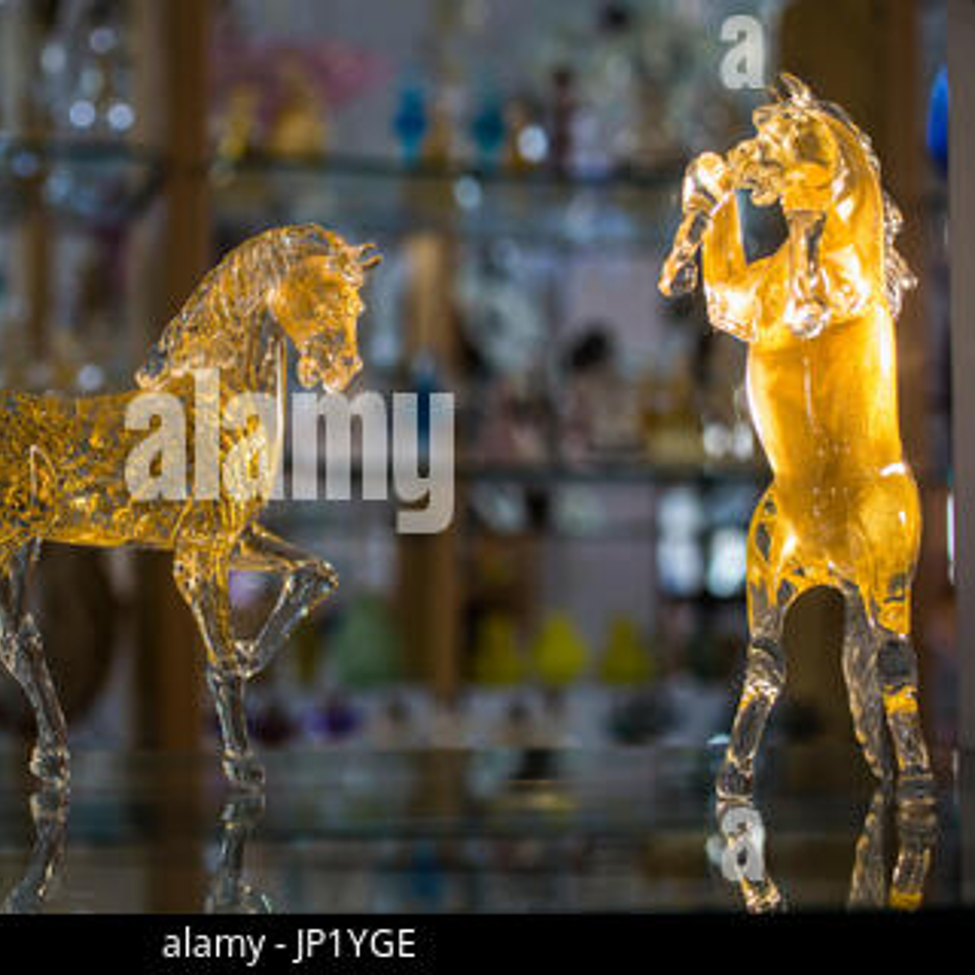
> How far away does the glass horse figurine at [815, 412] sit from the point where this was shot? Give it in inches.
approximately 36.2 inches
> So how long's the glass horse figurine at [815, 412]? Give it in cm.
approximately 29.5 centimeters
